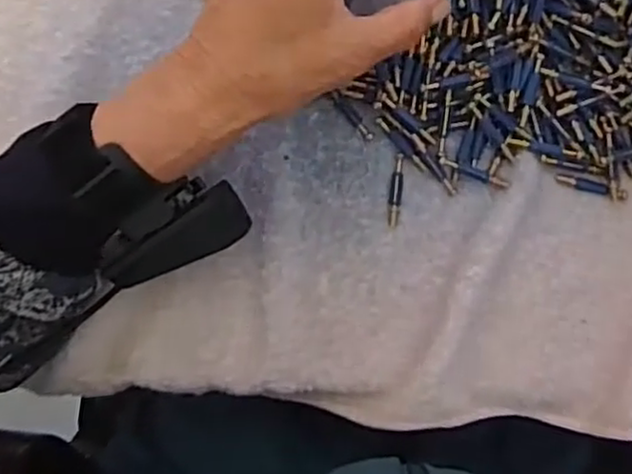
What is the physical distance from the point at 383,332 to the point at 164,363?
12.0cm

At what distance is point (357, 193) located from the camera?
383 mm

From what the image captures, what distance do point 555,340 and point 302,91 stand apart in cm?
19.3

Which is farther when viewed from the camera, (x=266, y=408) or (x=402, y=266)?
(x=266, y=408)

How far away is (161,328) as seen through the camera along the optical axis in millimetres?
396

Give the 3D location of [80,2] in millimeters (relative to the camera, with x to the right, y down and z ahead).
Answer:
(-128, -131, 396)

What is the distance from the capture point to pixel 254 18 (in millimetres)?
292

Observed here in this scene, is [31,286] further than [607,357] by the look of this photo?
No

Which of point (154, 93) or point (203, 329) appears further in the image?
point (203, 329)

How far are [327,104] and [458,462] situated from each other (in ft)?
0.792

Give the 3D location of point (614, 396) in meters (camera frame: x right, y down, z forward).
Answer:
(0.158, 0.084, 0.356)

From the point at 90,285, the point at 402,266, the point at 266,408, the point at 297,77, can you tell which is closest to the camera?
the point at 297,77

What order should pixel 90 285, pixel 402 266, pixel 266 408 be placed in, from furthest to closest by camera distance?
1. pixel 266 408
2. pixel 402 266
3. pixel 90 285

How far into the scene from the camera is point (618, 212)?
37.3 centimetres

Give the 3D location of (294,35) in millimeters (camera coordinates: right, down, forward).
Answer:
(-8, -87, 296)

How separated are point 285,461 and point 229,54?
26.2 centimetres

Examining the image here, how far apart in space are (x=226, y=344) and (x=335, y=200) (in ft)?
0.318

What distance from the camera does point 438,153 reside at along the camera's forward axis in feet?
1.223

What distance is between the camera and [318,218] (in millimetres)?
385

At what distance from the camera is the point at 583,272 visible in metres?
0.371

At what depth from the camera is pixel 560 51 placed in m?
0.366

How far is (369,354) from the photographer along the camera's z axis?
1.253 ft

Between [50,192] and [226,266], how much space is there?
0.108 meters
